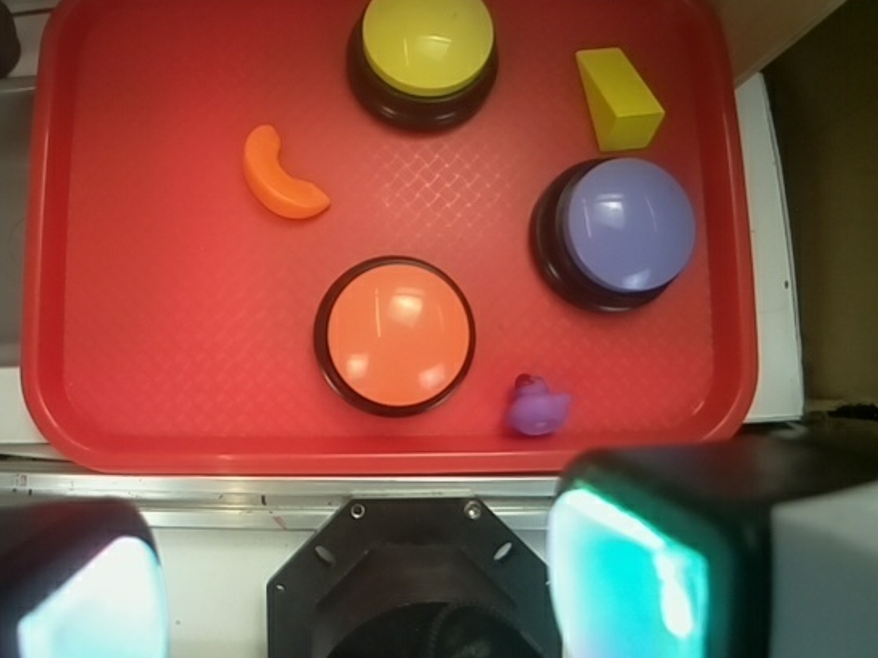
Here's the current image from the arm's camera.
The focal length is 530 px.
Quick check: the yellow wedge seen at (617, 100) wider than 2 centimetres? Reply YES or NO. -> YES
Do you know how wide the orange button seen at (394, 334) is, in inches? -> 3.3 inches
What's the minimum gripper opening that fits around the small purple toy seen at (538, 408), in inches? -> 1.3 inches
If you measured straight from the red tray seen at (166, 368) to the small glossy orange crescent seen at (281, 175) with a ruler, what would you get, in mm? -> 129 millimetres
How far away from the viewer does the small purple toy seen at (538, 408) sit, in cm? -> 28.8 centimetres
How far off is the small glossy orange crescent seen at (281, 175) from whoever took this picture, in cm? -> 30.1 centimetres
